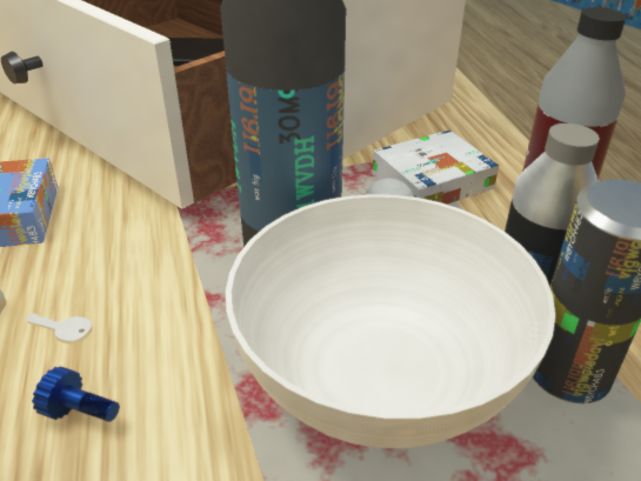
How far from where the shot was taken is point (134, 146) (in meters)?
0.524

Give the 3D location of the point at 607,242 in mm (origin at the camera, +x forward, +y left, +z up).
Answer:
(307, -143, -1)

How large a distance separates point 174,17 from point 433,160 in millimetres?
481

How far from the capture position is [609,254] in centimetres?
30.9

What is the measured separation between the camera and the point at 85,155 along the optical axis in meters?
0.616

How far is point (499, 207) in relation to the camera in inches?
21.62

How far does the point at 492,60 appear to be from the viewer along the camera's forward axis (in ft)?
8.688

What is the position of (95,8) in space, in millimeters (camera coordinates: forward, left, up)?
(486, 166, 172)

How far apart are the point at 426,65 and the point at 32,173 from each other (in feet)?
1.258

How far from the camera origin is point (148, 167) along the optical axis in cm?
52.4

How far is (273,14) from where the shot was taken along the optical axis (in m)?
0.357

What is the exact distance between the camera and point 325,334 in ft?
1.376

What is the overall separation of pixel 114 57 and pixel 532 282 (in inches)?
13.36

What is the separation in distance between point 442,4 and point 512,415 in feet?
1.382

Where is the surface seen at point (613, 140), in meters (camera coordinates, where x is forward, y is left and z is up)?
(2.104, -0.998, 0.341)

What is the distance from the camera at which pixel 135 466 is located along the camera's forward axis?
35.2 cm
